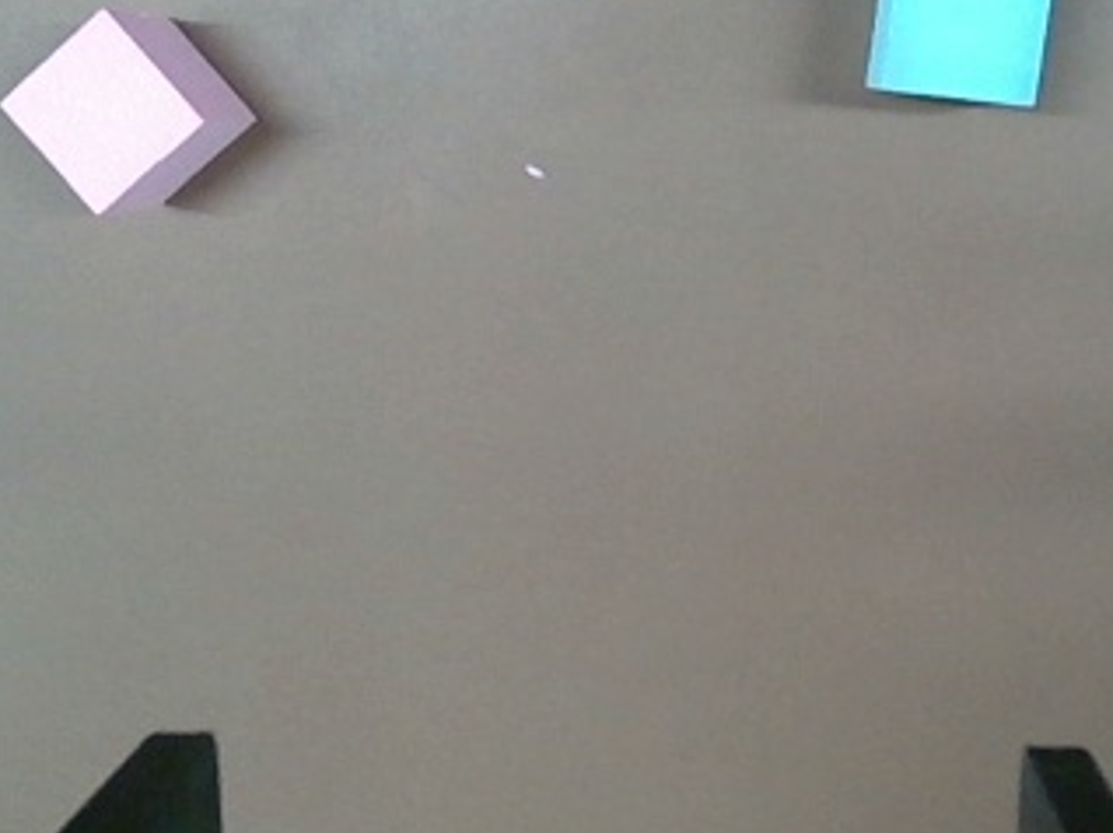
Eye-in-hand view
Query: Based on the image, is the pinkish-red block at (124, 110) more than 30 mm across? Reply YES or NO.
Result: YES.
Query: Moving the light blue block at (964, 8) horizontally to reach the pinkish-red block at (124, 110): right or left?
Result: Left.
